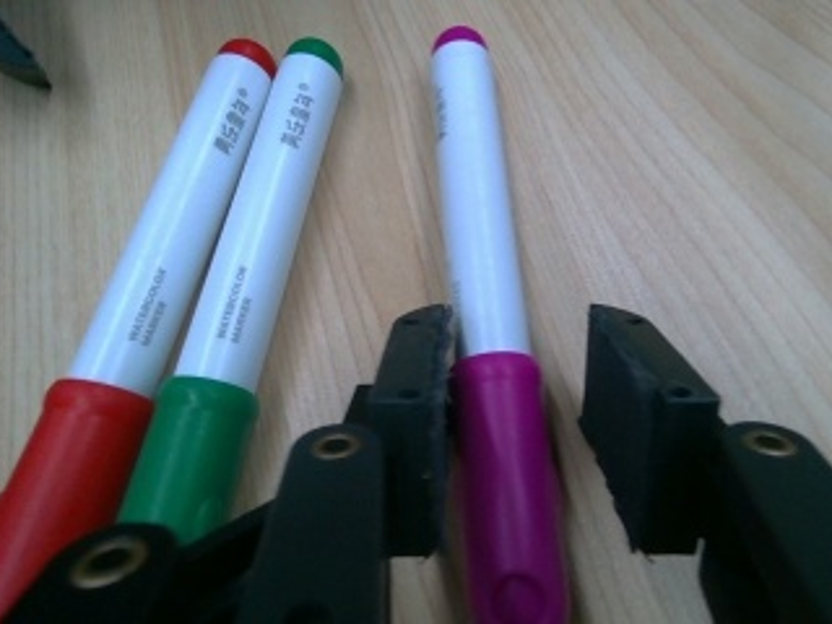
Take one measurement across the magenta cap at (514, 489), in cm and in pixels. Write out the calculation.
Real size ≈ 1.4 cm
Opposite edges: (462, 494), (558, 485)
Size in pixels = √((558 - 462)² + (494 - 485)²) = 96 px
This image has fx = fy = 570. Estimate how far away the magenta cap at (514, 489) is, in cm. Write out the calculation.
Distance from the camera = focal length · real size / size in pixels = 570 · 1.4 / 96 = 8.3 cm
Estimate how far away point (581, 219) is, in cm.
13.0
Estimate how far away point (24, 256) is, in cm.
12.3
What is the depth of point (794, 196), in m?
0.134
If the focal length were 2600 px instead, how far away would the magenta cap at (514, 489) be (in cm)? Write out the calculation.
Distance from the camera = focal length · real size / size in pixels = 2600 · 1.4 / 96 = 37.9 cm
